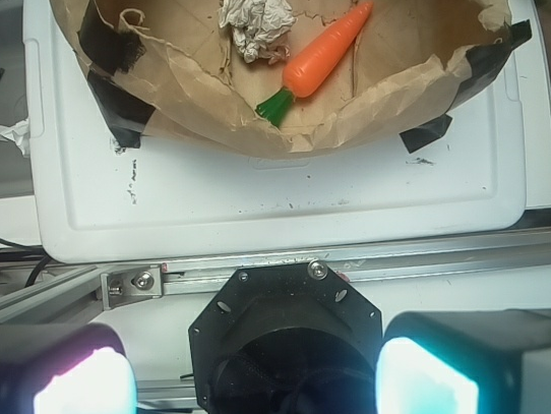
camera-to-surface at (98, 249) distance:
0.270 metres
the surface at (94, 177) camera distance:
0.271 metres
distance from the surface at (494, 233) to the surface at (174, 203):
0.276 metres
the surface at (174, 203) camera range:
0.275 metres
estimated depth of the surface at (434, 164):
0.290 metres
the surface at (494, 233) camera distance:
0.296 metres
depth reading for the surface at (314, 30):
0.287 metres
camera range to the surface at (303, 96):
0.277 metres
